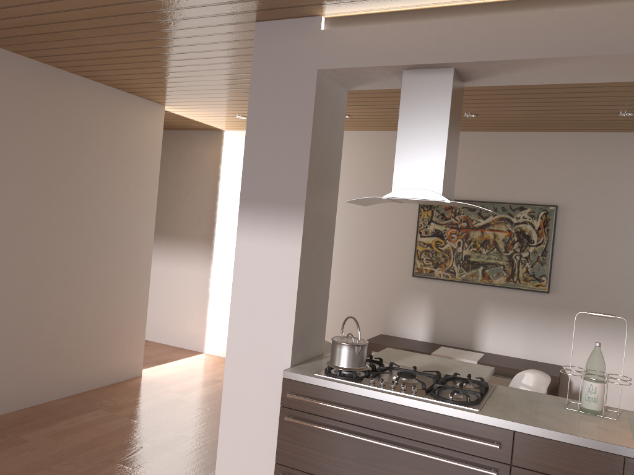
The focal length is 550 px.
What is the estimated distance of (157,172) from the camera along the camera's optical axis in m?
5.43

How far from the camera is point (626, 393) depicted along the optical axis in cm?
471

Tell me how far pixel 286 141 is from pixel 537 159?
10.2 ft

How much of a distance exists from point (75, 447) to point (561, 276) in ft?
13.7

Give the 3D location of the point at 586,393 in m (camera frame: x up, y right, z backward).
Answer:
(-0.70, 1.21, -2.46)

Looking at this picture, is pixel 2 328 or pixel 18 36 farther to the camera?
pixel 2 328

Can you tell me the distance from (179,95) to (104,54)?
113 centimetres

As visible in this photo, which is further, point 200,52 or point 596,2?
point 200,52

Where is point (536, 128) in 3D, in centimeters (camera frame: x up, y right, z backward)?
(98, 197, -492)

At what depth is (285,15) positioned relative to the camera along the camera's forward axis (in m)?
2.81

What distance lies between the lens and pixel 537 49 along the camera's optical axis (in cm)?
233

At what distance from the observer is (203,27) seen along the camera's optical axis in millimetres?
3104

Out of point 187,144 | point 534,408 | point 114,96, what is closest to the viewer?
point 534,408

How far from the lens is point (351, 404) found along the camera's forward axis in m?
2.57

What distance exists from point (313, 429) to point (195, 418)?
83.2 inches

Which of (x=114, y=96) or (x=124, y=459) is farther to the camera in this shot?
(x=114, y=96)

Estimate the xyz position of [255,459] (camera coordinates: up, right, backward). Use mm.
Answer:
(-1169, -324, -2884)

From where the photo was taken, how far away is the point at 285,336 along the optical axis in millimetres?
2824

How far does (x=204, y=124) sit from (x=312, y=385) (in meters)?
4.33

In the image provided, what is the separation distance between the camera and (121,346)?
5.20 meters

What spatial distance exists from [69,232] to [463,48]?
3.53 metres

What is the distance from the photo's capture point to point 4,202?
4.03 m

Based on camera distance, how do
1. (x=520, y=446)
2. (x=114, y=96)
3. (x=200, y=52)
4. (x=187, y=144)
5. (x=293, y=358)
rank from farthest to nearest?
(x=187, y=144) > (x=114, y=96) > (x=200, y=52) > (x=293, y=358) > (x=520, y=446)
